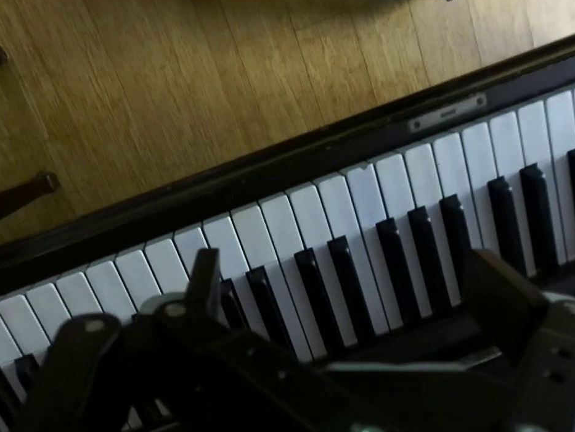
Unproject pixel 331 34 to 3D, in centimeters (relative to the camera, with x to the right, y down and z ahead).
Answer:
(9.8, -40.9, 103.1)

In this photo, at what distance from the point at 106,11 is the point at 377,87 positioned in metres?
0.63

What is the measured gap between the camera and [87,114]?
3.222 feet

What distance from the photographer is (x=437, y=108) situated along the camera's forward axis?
0.36 meters

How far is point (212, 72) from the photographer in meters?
1.01

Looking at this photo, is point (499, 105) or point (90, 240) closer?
point (90, 240)

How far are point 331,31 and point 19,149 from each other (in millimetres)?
750

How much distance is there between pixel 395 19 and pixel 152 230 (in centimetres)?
90.8

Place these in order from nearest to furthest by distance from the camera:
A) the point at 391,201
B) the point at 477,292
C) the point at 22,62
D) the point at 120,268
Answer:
the point at 477,292
the point at 120,268
the point at 391,201
the point at 22,62

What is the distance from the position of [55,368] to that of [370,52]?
1.07m

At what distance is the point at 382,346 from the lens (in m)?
0.37

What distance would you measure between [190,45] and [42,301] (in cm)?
79.5

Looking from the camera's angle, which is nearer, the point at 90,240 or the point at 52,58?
the point at 90,240

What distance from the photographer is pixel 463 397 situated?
91mm

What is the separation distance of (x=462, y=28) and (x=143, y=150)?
0.79 metres

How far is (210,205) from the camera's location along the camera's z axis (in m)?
0.35

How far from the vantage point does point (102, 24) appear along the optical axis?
0.95 meters

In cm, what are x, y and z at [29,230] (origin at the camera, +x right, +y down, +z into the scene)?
(-58.9, 3.3, 99.4)

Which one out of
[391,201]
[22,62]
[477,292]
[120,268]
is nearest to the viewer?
[477,292]

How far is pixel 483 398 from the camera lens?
0.299ft

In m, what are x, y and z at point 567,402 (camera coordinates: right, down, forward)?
(0.047, 0.032, 0.081)

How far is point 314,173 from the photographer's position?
0.35 meters

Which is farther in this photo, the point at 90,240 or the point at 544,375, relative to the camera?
the point at 90,240
